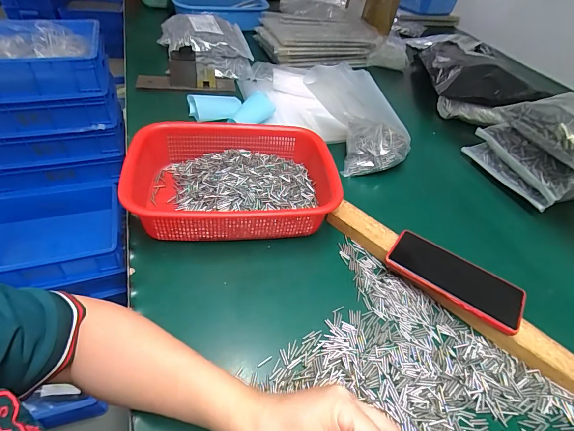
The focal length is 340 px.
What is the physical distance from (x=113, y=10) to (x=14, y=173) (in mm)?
1868

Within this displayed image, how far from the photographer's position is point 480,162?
2.148 feet

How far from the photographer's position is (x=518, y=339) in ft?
1.276

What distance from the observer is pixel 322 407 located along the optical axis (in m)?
0.244

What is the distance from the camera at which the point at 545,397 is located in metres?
0.364

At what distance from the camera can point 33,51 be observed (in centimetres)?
93.6

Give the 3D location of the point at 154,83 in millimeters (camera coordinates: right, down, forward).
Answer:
(-291, -289, 746)

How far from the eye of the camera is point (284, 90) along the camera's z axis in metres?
0.781

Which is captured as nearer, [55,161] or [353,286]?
[353,286]

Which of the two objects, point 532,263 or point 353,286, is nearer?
point 353,286

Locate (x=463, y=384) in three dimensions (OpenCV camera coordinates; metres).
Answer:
(0.188, 0.180, 0.362)

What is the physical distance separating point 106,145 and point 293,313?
3.054ft

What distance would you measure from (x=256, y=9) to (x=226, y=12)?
91 mm

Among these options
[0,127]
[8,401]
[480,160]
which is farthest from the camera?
[0,127]

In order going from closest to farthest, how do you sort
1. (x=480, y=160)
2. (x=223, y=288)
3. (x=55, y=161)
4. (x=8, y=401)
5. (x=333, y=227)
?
(x=8, y=401)
(x=223, y=288)
(x=333, y=227)
(x=480, y=160)
(x=55, y=161)

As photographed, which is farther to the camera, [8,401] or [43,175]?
[43,175]

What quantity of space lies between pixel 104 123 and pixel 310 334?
0.943 meters

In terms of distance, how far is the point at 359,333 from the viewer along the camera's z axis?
39.6 centimetres

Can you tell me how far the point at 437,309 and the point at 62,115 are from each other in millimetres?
1055

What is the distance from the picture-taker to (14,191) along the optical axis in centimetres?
105.5

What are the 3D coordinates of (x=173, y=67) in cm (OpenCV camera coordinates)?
(-24.8, -32.3, 74.0)

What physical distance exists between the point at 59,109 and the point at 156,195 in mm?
662

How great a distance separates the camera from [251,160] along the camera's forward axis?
1.826ft
